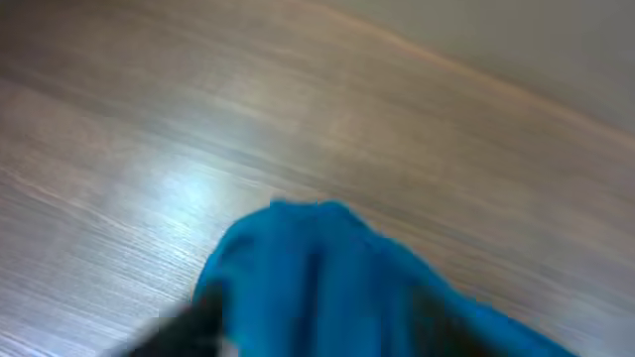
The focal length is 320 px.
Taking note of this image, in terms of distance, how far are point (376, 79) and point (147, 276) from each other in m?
0.35

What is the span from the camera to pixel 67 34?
40.1cm

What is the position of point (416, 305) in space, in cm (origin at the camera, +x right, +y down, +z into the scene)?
(2.4, 3.1, 7.9)

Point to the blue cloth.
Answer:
[327,278]

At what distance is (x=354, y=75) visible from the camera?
1.374 ft

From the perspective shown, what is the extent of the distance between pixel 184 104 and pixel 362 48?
24.2cm

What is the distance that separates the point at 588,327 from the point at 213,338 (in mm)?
446

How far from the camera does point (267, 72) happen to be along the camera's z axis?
1.343ft

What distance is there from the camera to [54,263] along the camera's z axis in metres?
0.33

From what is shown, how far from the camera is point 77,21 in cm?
40.8

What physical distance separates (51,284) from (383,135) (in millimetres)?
393

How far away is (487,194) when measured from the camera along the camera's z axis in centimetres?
38.9

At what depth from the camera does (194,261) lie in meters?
0.34

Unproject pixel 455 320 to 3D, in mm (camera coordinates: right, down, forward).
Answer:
(29, 30, 67)

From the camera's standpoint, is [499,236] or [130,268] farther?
[499,236]

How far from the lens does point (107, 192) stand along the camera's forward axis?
0.35 m

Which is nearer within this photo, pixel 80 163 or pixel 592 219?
pixel 80 163

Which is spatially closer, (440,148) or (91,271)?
(91,271)
